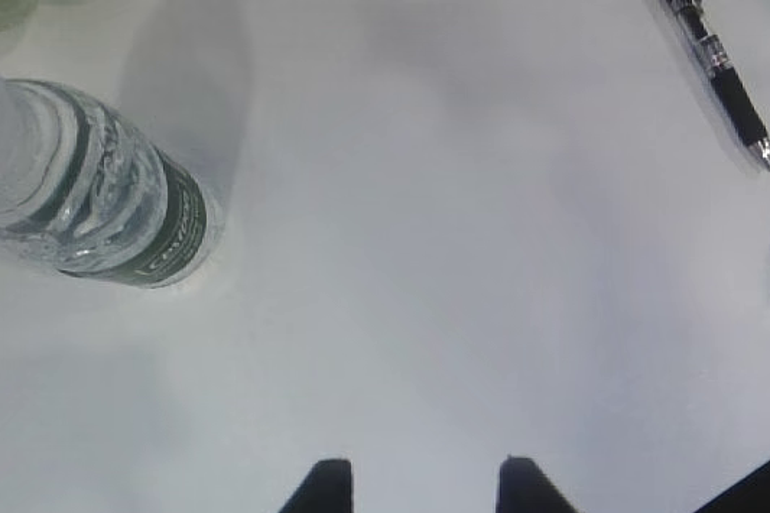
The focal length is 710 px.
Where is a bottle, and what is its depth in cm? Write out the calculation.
Location: (52, 172)
Edge pixels: (35, 260), (99, 101)
Span in pixels = sqrt((99 - 35)^2 + (260 - 101)^2) = 171 px
True span: about 5.6 cm
Depth = focal length * true span / span in pixels = 710 * 5.6 / 171 = 23.3 cm
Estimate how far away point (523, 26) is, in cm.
35.9
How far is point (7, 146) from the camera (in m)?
0.192
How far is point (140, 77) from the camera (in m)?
0.354
